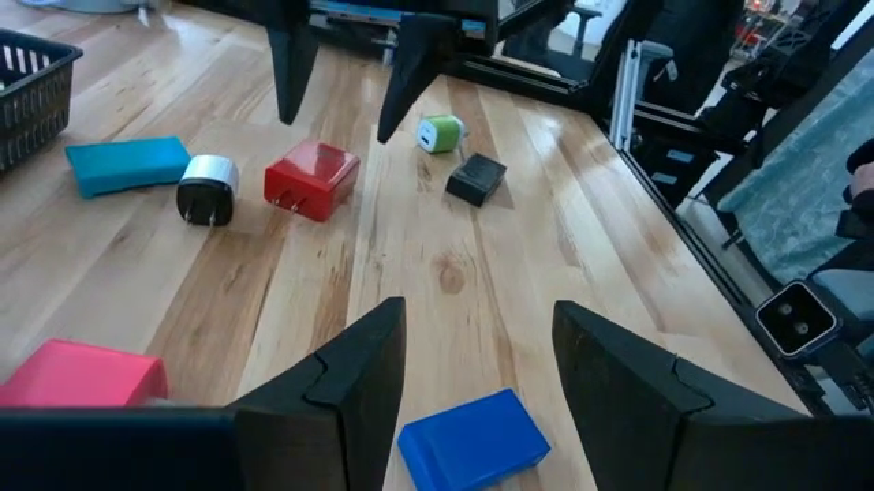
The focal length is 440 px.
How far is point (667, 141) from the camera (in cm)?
67.1
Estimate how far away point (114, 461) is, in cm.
3.6
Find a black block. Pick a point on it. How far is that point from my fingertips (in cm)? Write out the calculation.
Where the fingertips would meet: pixel (480, 326), depth ≈ 11.0 cm
Black block: pixel (477, 177), depth ≈ 38.2 cm
Forward = object depth - fingertip depth = 38.2 - 11.0 = 27.2 cm
Right of the fingertips ≈ 2.2 cm
Down from the fingertips ≈ -8.0 cm
Straight-line distance = √(forward² + right² + down²) = √(27.2² + 2.2² + (-8.0)²) = 28.4 cm
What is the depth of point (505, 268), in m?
0.327
